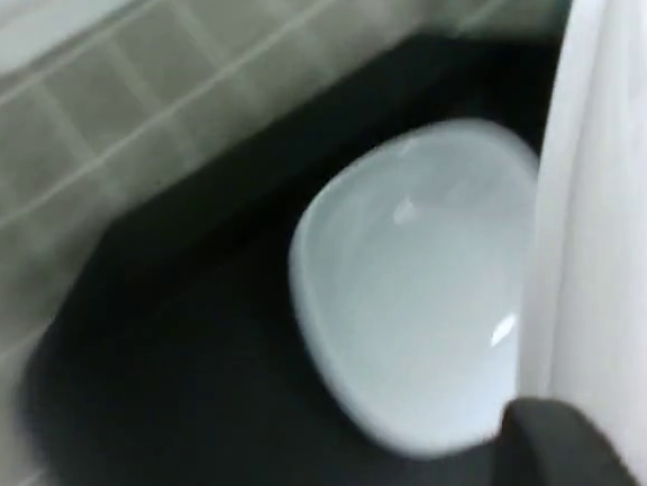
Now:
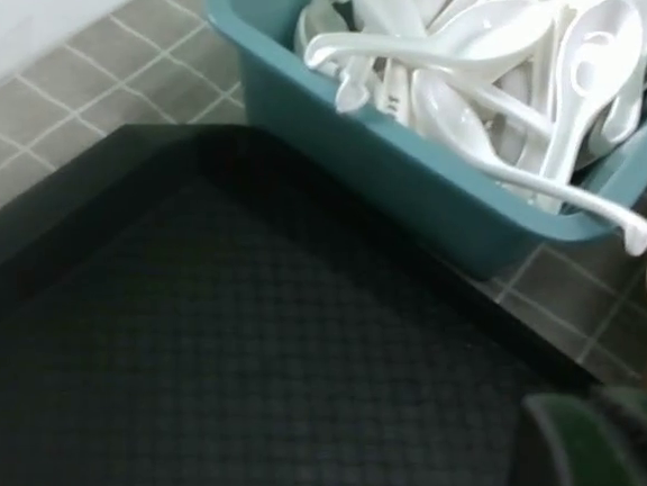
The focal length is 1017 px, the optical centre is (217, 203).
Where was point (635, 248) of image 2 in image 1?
out of view
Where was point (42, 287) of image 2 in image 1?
[298, 213]
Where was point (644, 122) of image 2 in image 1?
out of view
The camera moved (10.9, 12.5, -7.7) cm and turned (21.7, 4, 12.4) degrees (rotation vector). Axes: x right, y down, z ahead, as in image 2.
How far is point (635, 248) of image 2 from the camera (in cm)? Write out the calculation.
In image 1: out of view, so can't triangulate
Estimated depth: about 43.3 cm
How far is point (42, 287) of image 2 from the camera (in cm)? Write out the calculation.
In image 1: (298, 213)
Lens distortion: small
Without the rotation = (298, 213) rotated by (-21.7, -4, -12.4) degrees = (274, 604)
Shift in y = 604 - 287 = 317 px
Pixels from centre = 604 - 203 = 401 px
Depth = (focal length * move down - pixels from centre * move ahead) / shift = (1017 * 12.5 - 401 * (-7.7)) / 317 = (12712.5 - (-3087.7)) / 317 = 15800.2 / 317 = 49.8 cm
